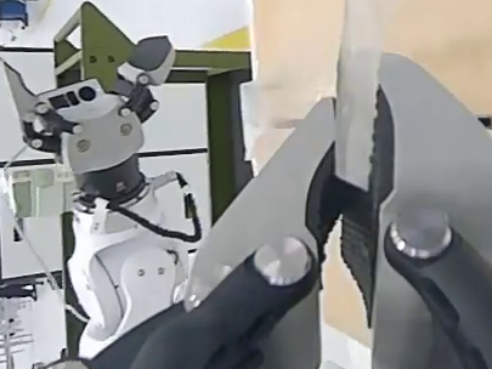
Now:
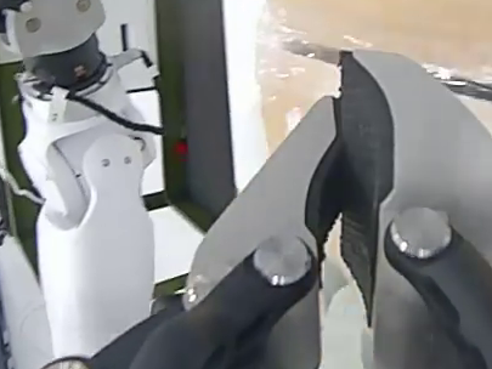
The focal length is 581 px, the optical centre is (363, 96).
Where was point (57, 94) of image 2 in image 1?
[99, 204]
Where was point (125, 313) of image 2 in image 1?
out of view
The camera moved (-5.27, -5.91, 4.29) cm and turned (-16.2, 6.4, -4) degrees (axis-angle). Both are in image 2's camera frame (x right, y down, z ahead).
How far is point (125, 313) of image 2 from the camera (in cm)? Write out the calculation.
In image 1: out of view, so can't triangulate
Depth by eye ≈ 50.0 cm
